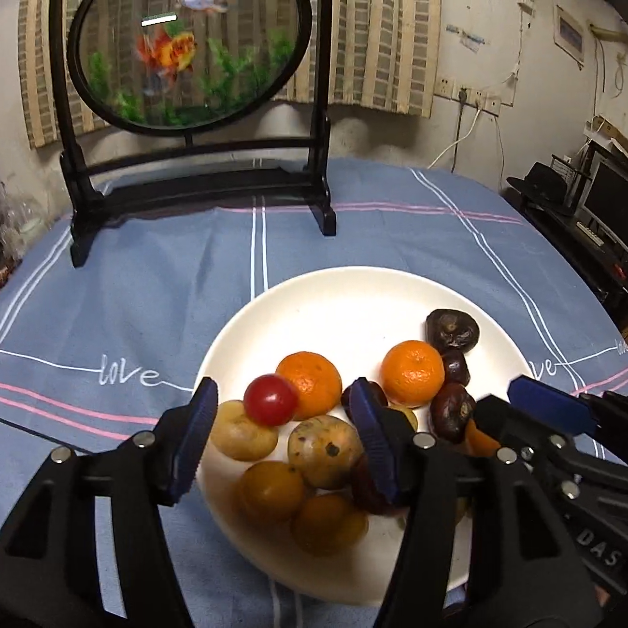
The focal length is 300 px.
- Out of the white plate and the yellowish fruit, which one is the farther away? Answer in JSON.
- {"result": "white plate"}
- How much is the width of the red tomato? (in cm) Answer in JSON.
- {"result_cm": 3}
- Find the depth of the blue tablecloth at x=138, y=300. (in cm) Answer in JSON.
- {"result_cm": 27}
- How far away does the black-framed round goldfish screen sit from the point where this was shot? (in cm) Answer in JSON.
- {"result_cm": 25}
